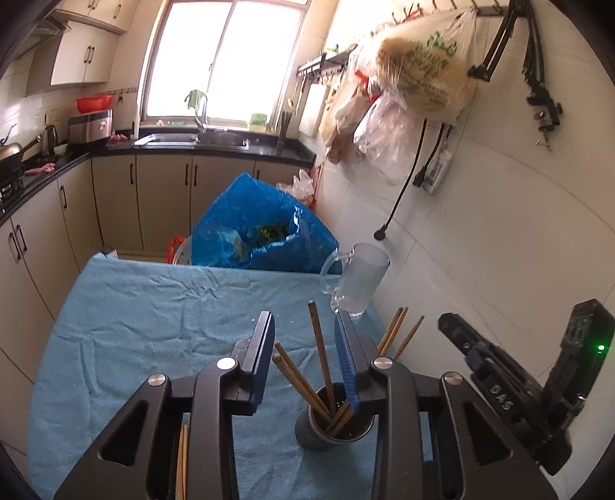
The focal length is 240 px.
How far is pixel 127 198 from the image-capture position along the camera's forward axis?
45.42 inches

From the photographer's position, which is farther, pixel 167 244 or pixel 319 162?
pixel 167 244

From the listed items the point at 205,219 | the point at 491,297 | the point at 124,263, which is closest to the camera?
the point at 491,297

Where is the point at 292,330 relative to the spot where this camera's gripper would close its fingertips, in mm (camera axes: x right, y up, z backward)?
(-24, -106, -310)

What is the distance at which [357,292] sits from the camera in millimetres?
467

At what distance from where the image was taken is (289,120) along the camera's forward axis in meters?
1.56

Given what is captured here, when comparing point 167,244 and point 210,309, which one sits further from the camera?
point 167,244

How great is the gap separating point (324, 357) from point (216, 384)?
194 millimetres

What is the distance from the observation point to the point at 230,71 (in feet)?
4.41

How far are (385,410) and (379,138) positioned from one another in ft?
2.13

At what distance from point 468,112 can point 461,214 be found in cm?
25.1

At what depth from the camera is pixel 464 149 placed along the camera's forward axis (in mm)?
405

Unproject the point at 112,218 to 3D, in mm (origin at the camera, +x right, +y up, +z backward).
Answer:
(-1314, 264, -1194)

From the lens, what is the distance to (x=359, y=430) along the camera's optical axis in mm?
227

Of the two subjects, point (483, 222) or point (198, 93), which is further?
point (198, 93)

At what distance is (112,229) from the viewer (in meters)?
1.24

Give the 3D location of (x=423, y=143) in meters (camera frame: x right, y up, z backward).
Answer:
(0.313, 0.303, -0.520)

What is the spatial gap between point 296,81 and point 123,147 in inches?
51.60

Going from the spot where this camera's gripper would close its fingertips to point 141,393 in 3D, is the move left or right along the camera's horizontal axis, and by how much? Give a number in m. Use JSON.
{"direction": "left", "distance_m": 0.054}

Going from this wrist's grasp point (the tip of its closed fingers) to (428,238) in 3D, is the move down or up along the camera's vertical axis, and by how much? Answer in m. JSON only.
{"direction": "up", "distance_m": 0.083}

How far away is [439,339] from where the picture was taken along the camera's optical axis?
466mm

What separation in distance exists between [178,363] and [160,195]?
49.60 inches

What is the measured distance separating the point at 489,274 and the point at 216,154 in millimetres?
1350

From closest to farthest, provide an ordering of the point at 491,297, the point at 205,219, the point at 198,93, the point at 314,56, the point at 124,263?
the point at 491,297 < the point at 124,263 < the point at 205,219 < the point at 198,93 < the point at 314,56

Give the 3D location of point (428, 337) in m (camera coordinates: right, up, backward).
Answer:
(0.303, -0.196, -0.503)

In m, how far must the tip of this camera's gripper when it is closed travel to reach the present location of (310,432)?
0.20

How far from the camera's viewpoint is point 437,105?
0.36m
